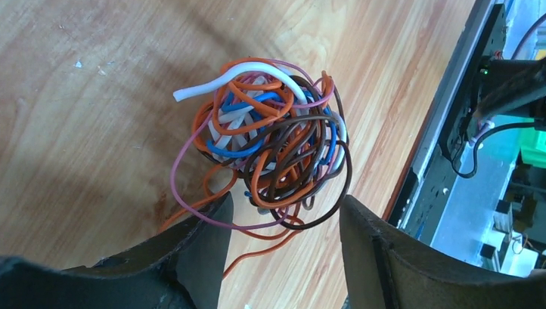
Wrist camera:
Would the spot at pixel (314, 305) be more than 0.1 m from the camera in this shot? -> yes
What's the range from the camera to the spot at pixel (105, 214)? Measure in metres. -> 0.119 m
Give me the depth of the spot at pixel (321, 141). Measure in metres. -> 0.119 m
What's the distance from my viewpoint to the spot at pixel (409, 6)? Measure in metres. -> 0.243 m
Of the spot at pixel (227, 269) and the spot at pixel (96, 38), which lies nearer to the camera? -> the spot at pixel (96, 38)
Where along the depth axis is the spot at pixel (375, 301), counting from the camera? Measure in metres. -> 0.087 m
